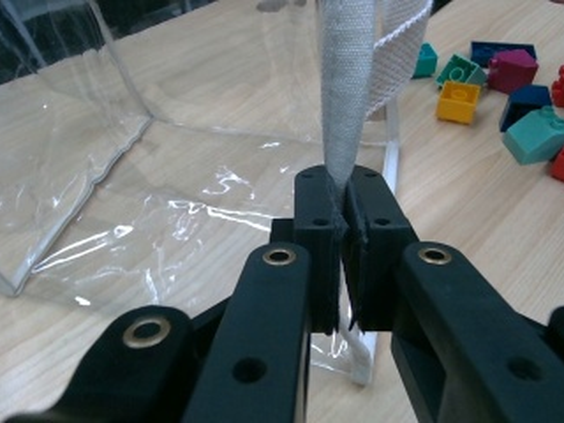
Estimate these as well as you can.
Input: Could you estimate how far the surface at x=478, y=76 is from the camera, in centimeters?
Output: 35.5 cm.
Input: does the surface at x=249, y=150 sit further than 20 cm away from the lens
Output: Yes.
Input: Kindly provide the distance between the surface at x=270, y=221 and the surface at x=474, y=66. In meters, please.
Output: 0.250 m.
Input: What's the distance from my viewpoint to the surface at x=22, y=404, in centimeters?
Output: 22.3 cm.
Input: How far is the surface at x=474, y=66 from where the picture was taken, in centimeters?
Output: 35.1 cm.
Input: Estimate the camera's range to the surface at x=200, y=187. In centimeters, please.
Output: 32.2 cm.
